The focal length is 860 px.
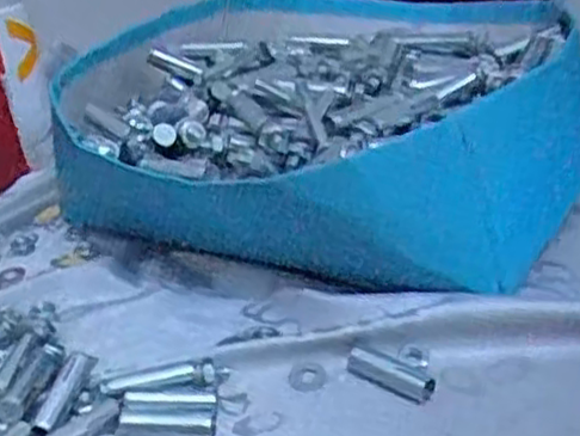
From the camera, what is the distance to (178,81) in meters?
0.529

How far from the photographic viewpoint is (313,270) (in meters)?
0.443

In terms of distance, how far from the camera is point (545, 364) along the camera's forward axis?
1.224 ft

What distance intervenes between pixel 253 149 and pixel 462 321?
0.407 ft

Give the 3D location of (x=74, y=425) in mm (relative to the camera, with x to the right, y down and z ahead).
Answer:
(-90, 87, 351)

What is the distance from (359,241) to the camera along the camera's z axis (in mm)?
434

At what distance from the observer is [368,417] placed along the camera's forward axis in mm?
352

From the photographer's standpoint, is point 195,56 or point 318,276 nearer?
point 318,276

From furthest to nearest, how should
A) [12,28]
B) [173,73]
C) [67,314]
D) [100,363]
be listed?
[12,28] > [173,73] > [67,314] > [100,363]

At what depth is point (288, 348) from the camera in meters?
0.382

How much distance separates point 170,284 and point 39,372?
9.6 centimetres

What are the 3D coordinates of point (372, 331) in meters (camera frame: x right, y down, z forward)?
(0.037, 0.050, 0.379)

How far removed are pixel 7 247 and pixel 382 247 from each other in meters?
0.229

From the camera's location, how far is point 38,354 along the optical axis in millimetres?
392

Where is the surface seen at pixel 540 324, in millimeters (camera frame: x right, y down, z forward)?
(109, 46, 374)

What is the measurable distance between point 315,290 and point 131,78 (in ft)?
0.617

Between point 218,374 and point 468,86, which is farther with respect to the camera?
point 468,86

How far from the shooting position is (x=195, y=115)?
0.442m

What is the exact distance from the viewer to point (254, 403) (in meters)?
0.363

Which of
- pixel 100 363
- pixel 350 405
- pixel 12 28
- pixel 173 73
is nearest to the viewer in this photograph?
pixel 350 405

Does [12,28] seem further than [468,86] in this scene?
Yes

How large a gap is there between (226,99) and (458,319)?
0.164 metres

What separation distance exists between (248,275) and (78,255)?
0.108 metres
